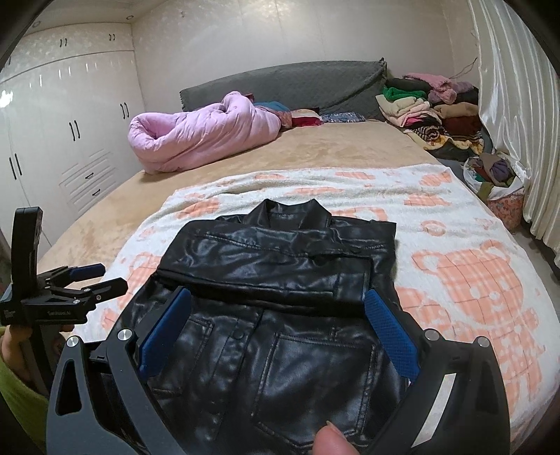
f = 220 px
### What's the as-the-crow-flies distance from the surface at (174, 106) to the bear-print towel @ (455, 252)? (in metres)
~2.887 metres

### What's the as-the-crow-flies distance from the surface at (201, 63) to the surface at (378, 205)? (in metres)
~2.499 metres

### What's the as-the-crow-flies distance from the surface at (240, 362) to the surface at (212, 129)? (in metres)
~1.059 metres

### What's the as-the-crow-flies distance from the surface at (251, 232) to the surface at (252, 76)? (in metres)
~2.023 metres

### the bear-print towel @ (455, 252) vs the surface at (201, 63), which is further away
The surface at (201, 63)

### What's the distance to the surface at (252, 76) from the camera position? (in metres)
~1.725 metres

